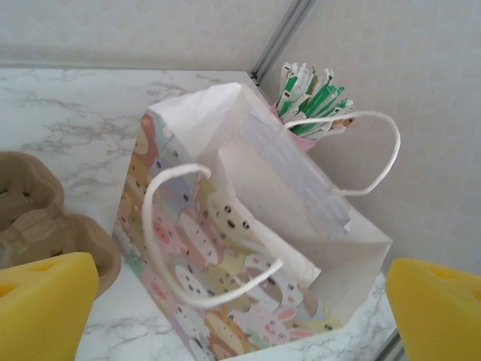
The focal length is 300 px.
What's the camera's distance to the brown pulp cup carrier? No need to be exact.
Roughly 33 cm
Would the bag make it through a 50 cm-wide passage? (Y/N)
Y
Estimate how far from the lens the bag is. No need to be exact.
Roughly 25 cm
